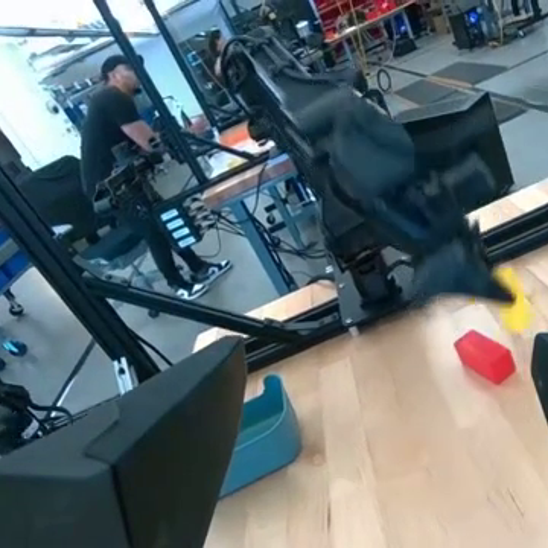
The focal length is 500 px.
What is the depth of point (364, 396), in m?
0.580
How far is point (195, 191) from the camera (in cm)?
192.6
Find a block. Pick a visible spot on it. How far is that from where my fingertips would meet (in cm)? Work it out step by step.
Where the fingertips would meet: at (397, 356), depth: about 10.9 cm
Block: at (486, 356), depth: about 51.4 cm
Forward = object depth - fingertip depth = 51.4 - 10.9 = 40.5 cm
Right of the fingertips: about 13.2 cm
Down from the fingertips: about 7.0 cm
Total distance = sqrt(forward^2 + right^2 + down^2) = sqrt(40.5^2 + 13.2^2 + 7.0^2) = 43.2 cm
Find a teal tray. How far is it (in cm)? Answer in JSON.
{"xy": [270, 440], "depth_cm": 51.3}
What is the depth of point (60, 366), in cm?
314.1
